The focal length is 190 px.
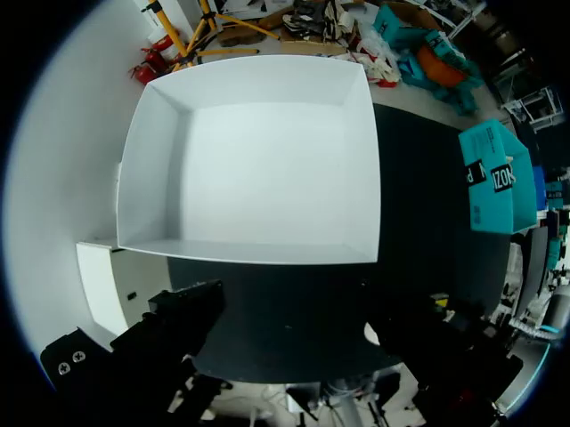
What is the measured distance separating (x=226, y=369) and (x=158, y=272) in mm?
917

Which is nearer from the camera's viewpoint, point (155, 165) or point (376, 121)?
point (155, 165)

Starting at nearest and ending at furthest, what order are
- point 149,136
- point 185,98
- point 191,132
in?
point 149,136
point 185,98
point 191,132

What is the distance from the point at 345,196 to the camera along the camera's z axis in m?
0.342

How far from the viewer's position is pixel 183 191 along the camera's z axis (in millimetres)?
340

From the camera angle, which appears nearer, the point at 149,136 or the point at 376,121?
the point at 149,136

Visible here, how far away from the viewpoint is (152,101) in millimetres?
239

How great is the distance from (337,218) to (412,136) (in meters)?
0.279

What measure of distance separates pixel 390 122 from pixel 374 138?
217 millimetres

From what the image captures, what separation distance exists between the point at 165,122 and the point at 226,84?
0.156 m

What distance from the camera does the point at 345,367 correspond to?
350 mm

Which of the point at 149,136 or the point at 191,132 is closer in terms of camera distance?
the point at 149,136

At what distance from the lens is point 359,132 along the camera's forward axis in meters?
0.258

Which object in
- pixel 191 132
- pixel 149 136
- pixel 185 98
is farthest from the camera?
pixel 191 132

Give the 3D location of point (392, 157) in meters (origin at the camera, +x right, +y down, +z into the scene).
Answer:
(0.217, -0.130, 0.345)

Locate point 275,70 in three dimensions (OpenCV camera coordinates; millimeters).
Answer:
(-25, -244, 239)

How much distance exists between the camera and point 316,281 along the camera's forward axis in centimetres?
34.5

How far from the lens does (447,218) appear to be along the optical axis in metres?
0.349

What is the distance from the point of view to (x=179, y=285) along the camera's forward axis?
1.126ft

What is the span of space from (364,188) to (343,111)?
0.660 feet

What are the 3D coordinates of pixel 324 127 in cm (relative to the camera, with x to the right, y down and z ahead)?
(6.8, -18.1, 34.1)

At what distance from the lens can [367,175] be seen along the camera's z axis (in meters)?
0.237

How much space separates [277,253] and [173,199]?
25.8cm
